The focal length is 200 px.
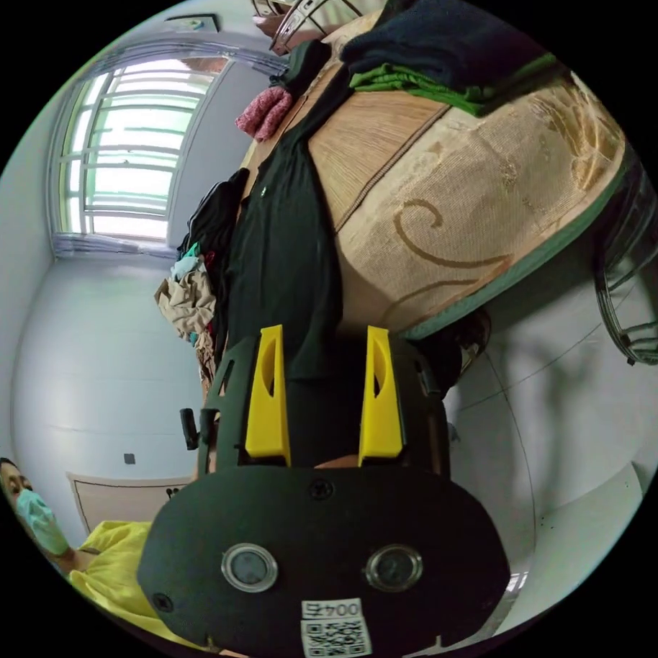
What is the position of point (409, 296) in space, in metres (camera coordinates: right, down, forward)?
(0.115, -0.046, 0.271)

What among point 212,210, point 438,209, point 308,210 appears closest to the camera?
point 438,209

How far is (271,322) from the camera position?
0.432 m

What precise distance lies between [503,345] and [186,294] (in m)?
1.452

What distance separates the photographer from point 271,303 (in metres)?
0.441

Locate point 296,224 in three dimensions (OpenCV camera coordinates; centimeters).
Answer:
(-6.4, -20.8, 37.1)

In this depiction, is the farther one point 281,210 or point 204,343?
point 204,343

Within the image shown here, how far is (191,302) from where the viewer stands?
985mm

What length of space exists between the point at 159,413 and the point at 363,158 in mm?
2655

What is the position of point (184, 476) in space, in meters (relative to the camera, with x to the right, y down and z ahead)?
(-1.515, 1.537, 1.429)

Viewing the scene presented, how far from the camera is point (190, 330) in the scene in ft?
3.709

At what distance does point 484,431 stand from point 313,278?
0.761 metres

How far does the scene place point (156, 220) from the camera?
6.815 feet

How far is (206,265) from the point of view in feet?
3.109

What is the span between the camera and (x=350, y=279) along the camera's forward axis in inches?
10.78

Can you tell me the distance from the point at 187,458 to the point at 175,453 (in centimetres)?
14.7

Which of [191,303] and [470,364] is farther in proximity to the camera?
[191,303]

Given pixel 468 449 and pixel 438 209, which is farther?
pixel 468 449

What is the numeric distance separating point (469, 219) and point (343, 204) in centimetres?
17.5

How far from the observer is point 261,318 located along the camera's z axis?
48.6cm

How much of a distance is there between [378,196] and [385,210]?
0.025 m

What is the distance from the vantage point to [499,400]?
0.517m

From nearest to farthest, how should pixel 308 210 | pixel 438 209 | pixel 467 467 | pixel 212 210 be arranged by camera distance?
pixel 438 209 → pixel 308 210 → pixel 467 467 → pixel 212 210
